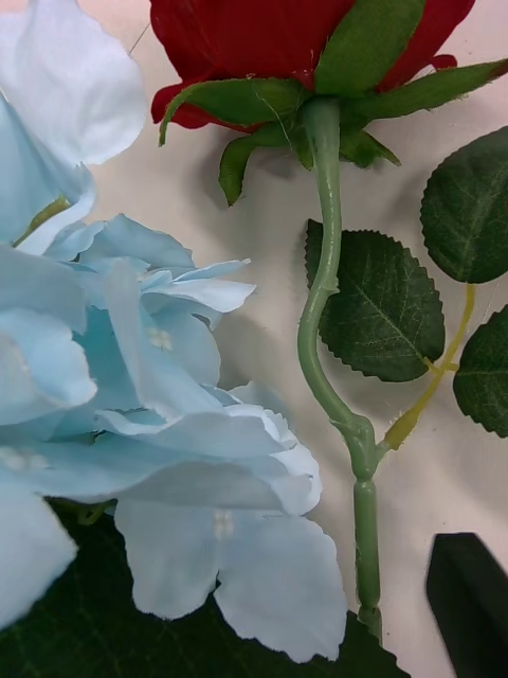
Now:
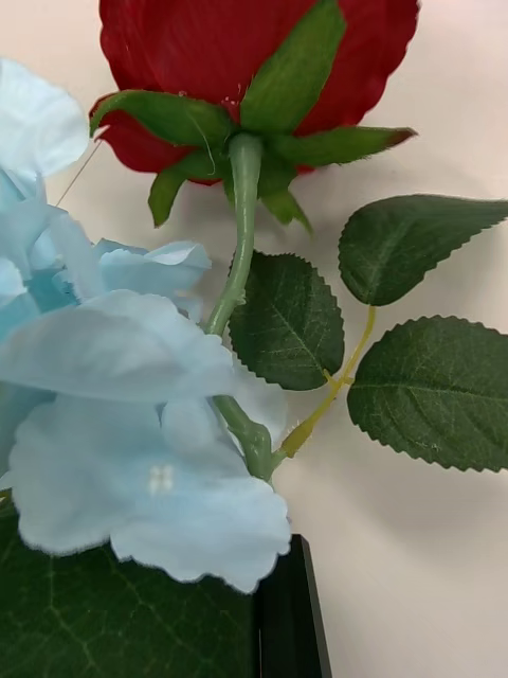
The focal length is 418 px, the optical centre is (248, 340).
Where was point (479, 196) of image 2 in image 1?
out of view
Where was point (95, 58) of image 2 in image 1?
out of view
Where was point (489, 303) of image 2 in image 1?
out of view
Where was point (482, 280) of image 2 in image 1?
out of view
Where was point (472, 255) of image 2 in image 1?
out of view
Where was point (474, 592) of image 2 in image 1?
out of view
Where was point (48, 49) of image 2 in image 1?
out of view
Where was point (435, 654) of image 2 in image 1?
out of view
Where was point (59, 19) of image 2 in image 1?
out of view
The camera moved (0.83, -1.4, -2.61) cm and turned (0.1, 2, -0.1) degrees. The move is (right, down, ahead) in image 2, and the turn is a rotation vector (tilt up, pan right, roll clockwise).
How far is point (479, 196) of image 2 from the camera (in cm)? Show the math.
In image 1: out of view, so can't triangulate
Depth ≈ 14.6 cm
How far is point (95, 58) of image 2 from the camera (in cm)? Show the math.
In image 1: out of view, so can't triangulate
Depth ≈ 18.3 cm
